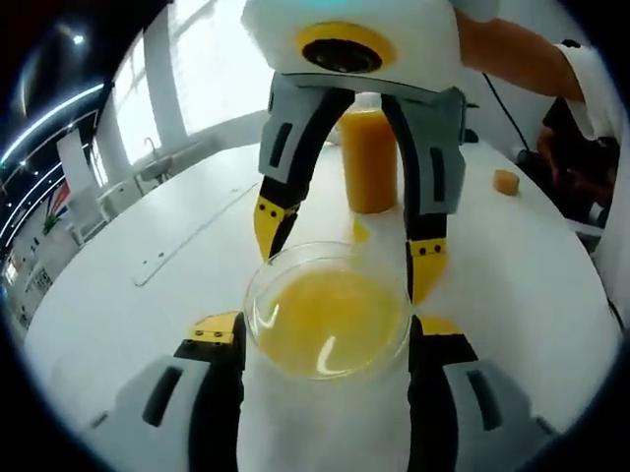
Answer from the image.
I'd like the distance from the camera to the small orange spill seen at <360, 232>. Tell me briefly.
I'd say 219 mm.

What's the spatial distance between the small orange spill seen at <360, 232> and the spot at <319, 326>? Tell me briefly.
Just about 115 mm.

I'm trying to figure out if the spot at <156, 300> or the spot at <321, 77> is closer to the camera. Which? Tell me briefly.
The spot at <321, 77> is nearer.

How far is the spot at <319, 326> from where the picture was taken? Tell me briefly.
132 mm from the camera.

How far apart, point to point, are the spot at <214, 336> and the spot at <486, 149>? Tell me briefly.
I'd say 696 mm.

